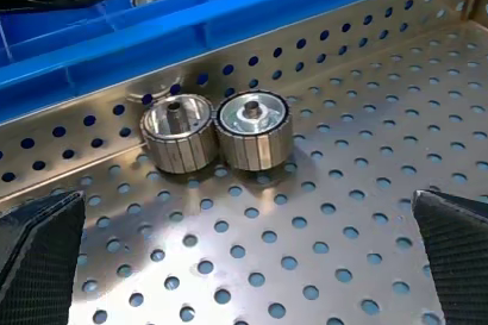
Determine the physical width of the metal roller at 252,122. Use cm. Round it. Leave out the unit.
3
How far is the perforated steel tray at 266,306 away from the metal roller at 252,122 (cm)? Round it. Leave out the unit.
8
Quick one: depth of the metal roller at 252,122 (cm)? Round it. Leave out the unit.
21
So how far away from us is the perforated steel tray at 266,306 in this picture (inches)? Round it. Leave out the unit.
7
